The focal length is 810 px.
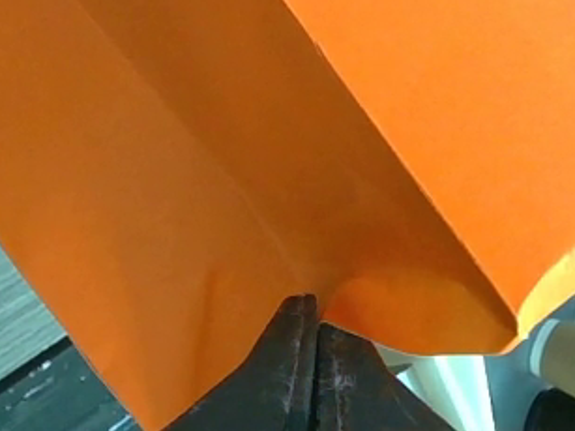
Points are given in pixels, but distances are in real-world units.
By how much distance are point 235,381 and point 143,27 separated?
0.065 metres

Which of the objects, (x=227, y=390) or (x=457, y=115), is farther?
(x=457, y=115)

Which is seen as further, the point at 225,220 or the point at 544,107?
the point at 225,220

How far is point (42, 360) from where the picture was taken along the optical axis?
36.9 cm

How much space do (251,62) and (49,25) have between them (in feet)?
0.151

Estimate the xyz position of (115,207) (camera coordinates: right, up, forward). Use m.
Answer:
(-0.033, 0.002, 0.157)

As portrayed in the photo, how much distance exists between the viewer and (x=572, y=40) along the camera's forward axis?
125mm

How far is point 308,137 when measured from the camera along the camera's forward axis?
123 mm

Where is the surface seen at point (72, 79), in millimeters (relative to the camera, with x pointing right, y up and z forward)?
(-39, 25, 151)

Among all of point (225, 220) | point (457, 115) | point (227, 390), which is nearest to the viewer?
point (227, 390)

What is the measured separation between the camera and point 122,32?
0.138 m

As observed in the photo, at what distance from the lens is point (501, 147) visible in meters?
0.117

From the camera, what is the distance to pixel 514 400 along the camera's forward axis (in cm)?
81.1

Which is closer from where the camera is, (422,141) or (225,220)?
(422,141)

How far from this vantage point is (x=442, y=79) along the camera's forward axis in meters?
0.118

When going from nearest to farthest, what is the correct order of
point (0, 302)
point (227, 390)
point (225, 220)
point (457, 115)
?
1. point (227, 390)
2. point (457, 115)
3. point (225, 220)
4. point (0, 302)

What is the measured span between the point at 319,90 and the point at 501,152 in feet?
0.092

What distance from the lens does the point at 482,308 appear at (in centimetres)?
11.3

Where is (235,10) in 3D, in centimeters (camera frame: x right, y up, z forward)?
(-0.8, 3.1, 12.2)

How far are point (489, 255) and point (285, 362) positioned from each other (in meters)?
0.032

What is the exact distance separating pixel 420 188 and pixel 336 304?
0.028 meters

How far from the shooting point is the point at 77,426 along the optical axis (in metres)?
0.392

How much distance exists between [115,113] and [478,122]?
6.6cm
